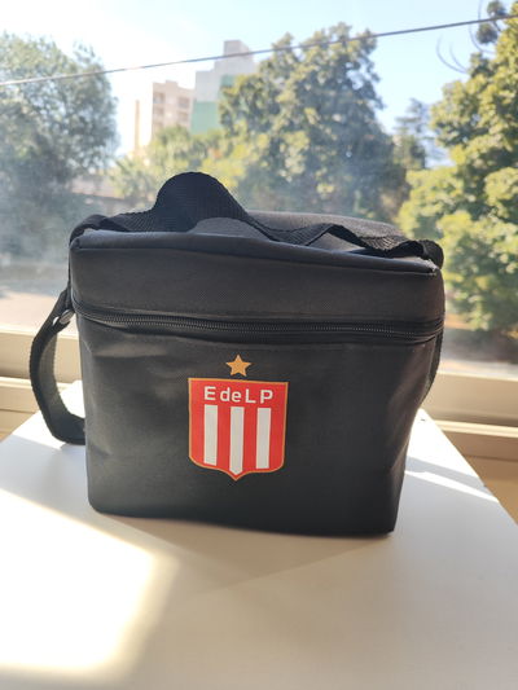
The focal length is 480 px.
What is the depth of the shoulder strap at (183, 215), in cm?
41.4
